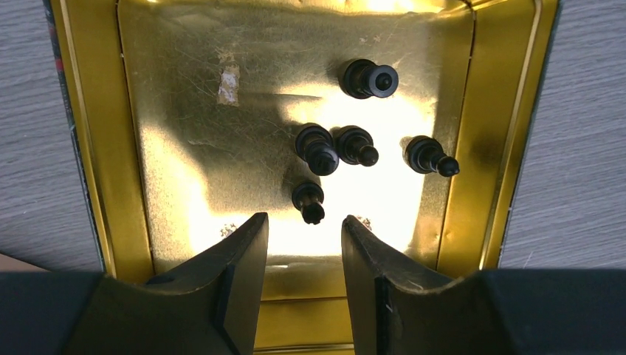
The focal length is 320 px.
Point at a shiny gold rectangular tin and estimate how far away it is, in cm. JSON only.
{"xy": [192, 164], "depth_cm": 16.6}
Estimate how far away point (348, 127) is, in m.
0.169
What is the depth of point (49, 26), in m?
0.097
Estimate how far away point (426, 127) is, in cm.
17.3
